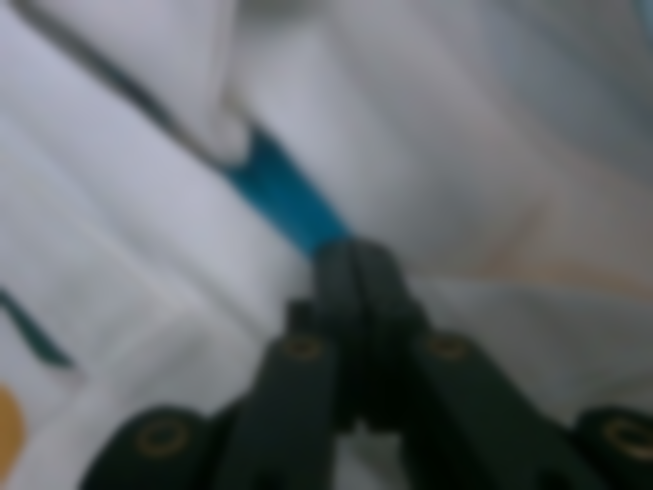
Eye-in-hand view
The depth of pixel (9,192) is 161mm.
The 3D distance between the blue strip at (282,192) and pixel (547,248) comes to 106mm.
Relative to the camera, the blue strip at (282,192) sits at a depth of 173mm.
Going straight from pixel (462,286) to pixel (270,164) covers 89mm.
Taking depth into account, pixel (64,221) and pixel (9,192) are 24mm apart.
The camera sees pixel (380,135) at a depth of 174mm.
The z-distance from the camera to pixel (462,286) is 176mm.
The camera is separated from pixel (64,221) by 161mm.
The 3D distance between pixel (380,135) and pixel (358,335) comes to 112mm.
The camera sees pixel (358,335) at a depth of 80mm.
